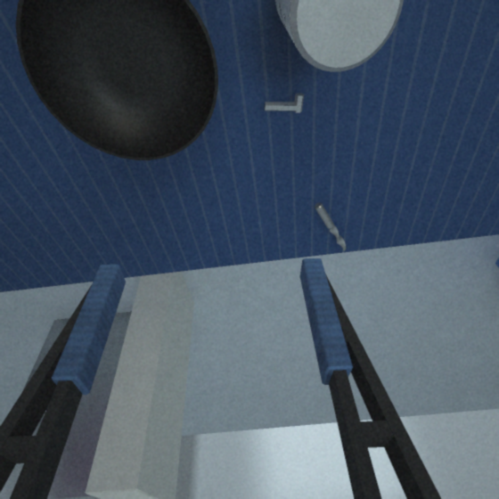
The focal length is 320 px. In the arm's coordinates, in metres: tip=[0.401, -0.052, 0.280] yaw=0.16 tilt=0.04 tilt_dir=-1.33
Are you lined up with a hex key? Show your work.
Hex key: pixel (286, 105)
Where the gripper would land: (224, 47)
Error right in the picture: about 0.064 m
Error up in the picture: about -0.054 m
Picture right, in the arm's axes = (cos(yaw), sin(yaw)) = (cos(0.16), sin(0.16)) = (0.987, 0.159)
Picture up, in the arm's axes = (-sin(yaw), cos(yaw)) = (-0.159, 0.987)
Move = error right * picture right + error up * picture up = 0.064 * (0.987, 0.159) + (-0.054) * (-0.159, 0.987) = (0.072, -0.043) m
Goal = tip + move = (0.401, -0.052) + (0.072, -0.043) = (0.473, -0.095) m
Distance to move = sqrt(0.072^2 + (-0.043)^2) = 0.084 m
Lined up (within 0.02 m)? 0.084 >= 0.02, so no
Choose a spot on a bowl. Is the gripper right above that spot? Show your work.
Bowl: pixel (121, 71)
Where the gripper would land: (224, 47)
Error right in the picture: about -0.104 m
Error up in the picture: about -0.019 m
Picture right, in the arm's axes = (cos(yaw), sin(yaw)) = (cos(0.16), sin(0.16)) = (0.987, 0.159)
Picture up, in the arm's axes = (-sin(yaw), cos(yaw)) = (-0.159, 0.987)
Move = error right * picture right + error up * picture up = -0.104 * (0.987, 0.159) + (-0.019) * (-0.159, 0.987) = (-0.100, -0.035) m
Goal = tip + move = (0.401, -0.052) + (-0.100, -0.035) = (0.301, -0.087) m
Distance to move = sqrt((-0.100)^2 + (-0.035)^2) = 0.106 m
Lined up (within 0.02 m)? 0.106 >= 0.02, so no
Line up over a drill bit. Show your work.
Drill bit: pixel (330, 224)
Where the gripper would land: (224, 47)
Error right in the picture: about 0.140 m
Error up in the picture: about -0.224 m
Picture right, in the arm's axes = (cos(yaw), sin(yaw)) = (cos(0.16), sin(0.16)) = (0.987, 0.159)
Picture up, in the arm's axes = (-sin(yaw), cos(yaw)) = (-0.159, 0.987)
Move = error right * picture right + error up * picture up = 0.140 * (0.987, 0.159) + (-0.224) * (-0.159, 0.987) = (0.174, -0.199) m
Goal = tip + move = (0.401, -0.052) + (0.174, -0.199) = (0.575, -0.251) m
Distance to move = sqrt(0.174^2 + (-0.199)^2) = 0.264 m
Lined up before moving (within 0.02 m)? 0.264 >= 0.02, so no
